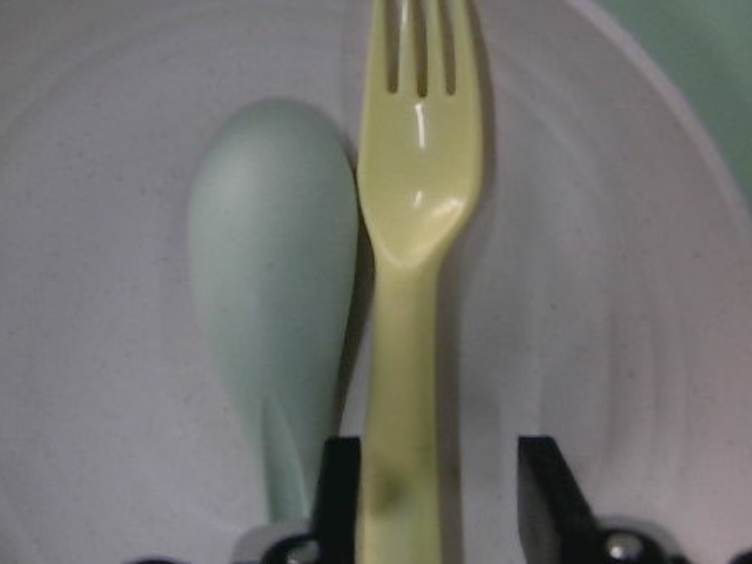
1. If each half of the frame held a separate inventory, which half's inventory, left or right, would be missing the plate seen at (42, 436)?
right
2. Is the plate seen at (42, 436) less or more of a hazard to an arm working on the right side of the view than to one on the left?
less
